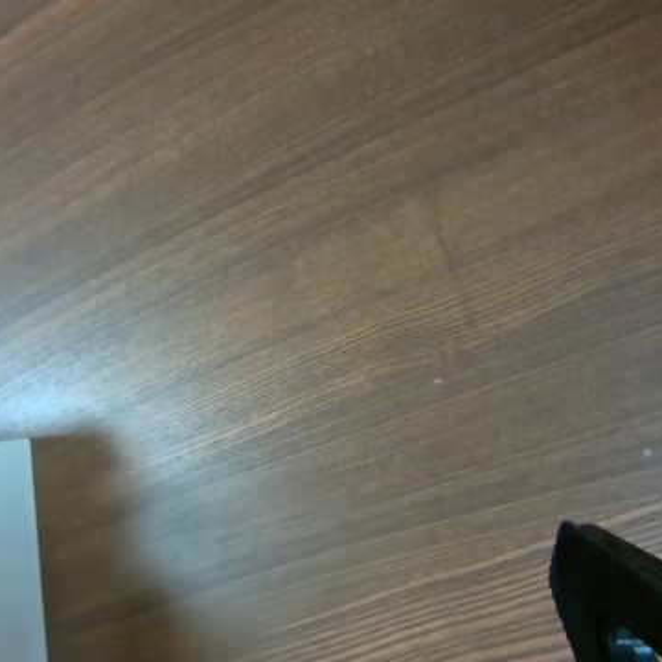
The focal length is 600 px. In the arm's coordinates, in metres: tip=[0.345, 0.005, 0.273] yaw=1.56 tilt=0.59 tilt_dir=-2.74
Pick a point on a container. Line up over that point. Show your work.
Container: pixel (0, 523)
Where the gripper would land: (403, 435)
Error right in the image ≈ -0.263 m
Error up in the image ≈ -0.063 m
Image right, in the arm's axes = (cos(yaw), sin(yaw)) = (cos(1.56), sin(1.56)) = (0.011, 1.000)
Image up, in the arm's axes = (-sin(yaw), cos(yaw)) = (-1.000, 0.011)
Move = error right × image right + error up × image up = -0.263 × (0.011, 1.000) + (-0.063) × (-1.000, 0.011) = (0.060, -0.264) m
New position = tip + move = (0.345, 0.005) + (0.060, -0.264) = (0.405, -0.259) m
Distance to move = √(0.060² + (-0.264)²) = 0.271 m
Lined up to begin with (within 0.02 m)? 0.271 ≥ 0.02, so no
